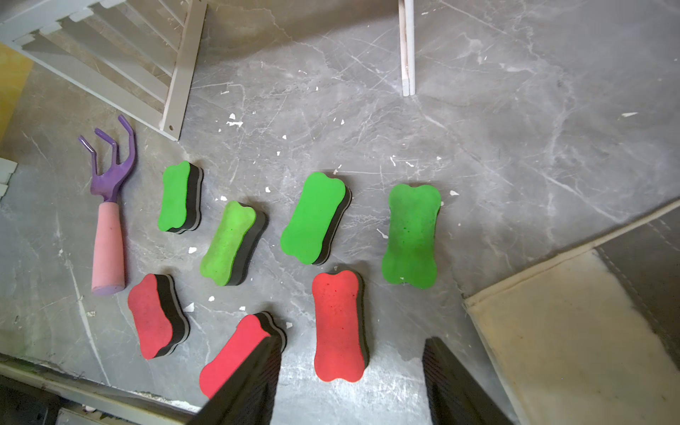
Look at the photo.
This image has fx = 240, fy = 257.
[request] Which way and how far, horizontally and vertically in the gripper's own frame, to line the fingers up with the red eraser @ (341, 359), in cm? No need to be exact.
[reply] left by 1 cm and down by 7 cm
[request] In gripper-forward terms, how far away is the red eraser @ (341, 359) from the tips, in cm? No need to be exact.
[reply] ~5 cm
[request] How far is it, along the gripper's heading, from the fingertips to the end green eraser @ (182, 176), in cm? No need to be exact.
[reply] ~19 cm
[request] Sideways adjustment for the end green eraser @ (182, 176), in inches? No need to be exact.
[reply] left by 7 in
